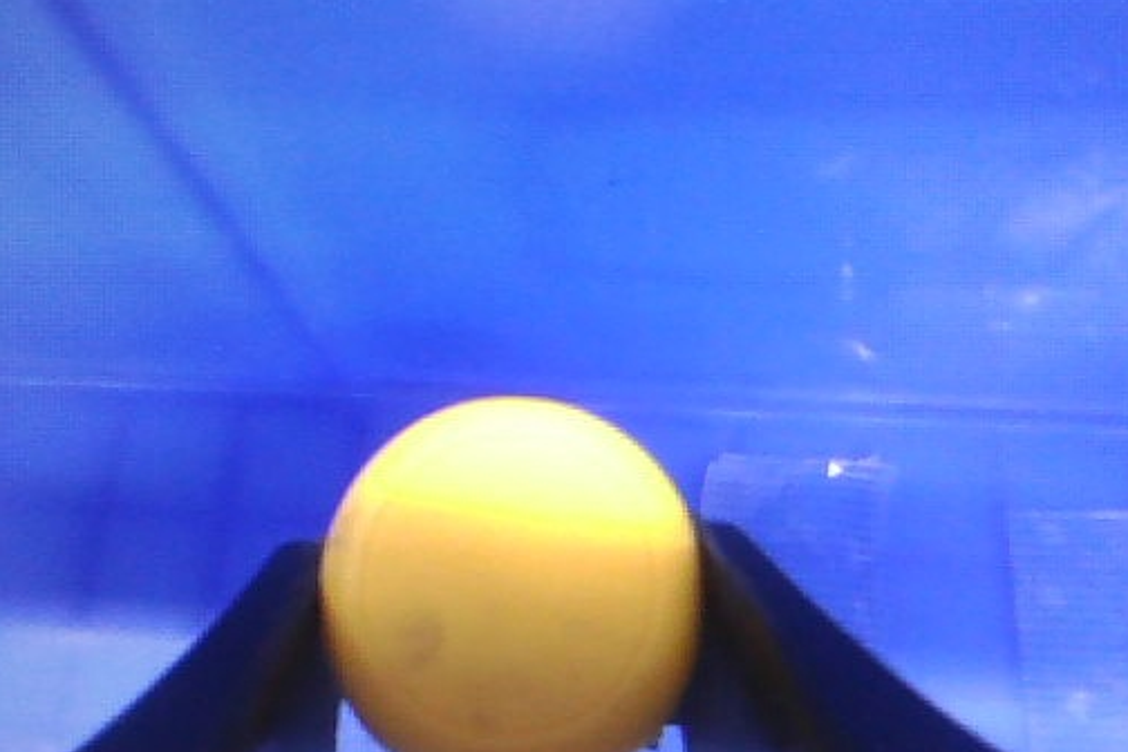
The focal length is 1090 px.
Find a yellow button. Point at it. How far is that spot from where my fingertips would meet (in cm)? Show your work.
Where the fingertips would meet: pixel (509, 614), depth ≈ 11.7 cm
Yellow button: pixel (511, 558), depth ≈ 9.6 cm
Forward = object depth - fingertip depth = 9.6 - 11.7 = -2.1 cm
Right of the fingertips ≈ 0.0 cm
Down from the fingertips ≈ -1.1 cm
Total distance = sqrt(forward^2 + right^2 + down^2) = sqrt((-2.1)^2 + 0.0^2 + (-1.1)^2) = 2.4 cm
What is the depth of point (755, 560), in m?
0.101
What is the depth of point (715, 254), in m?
0.124
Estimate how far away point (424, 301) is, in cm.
14.5
